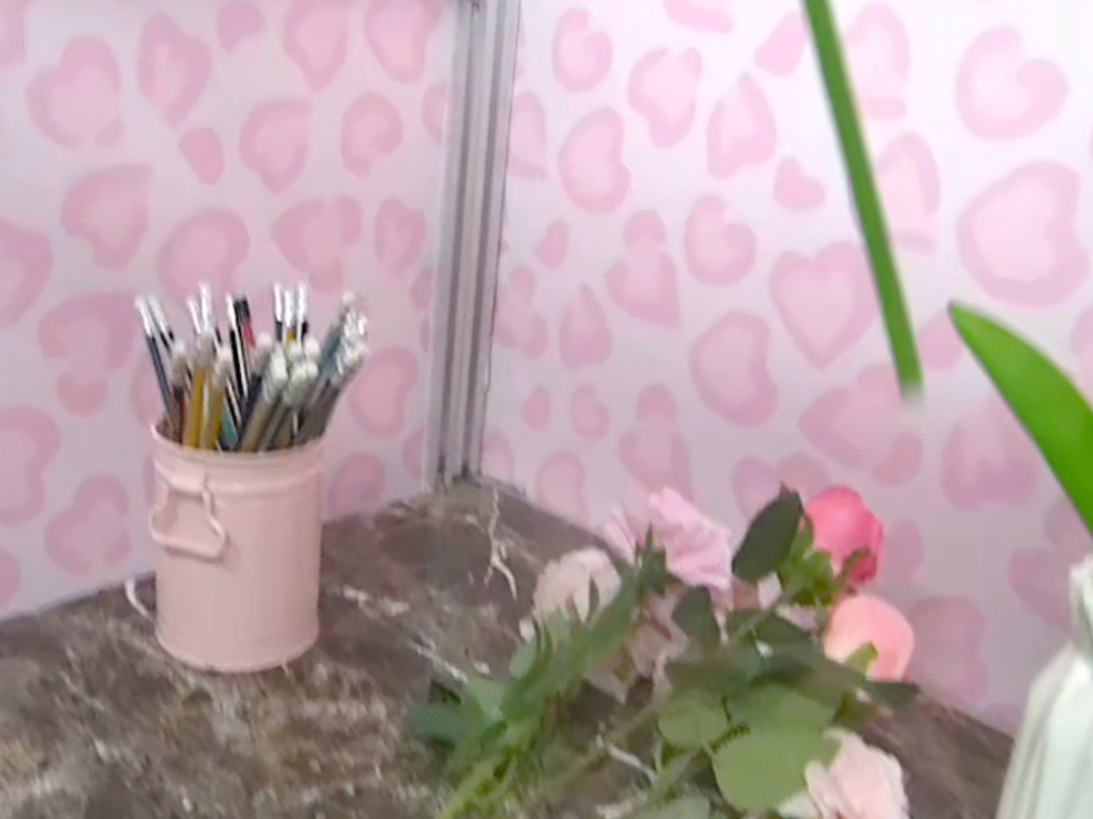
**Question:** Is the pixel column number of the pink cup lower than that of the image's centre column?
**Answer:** yes

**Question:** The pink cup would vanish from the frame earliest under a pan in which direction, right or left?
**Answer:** right

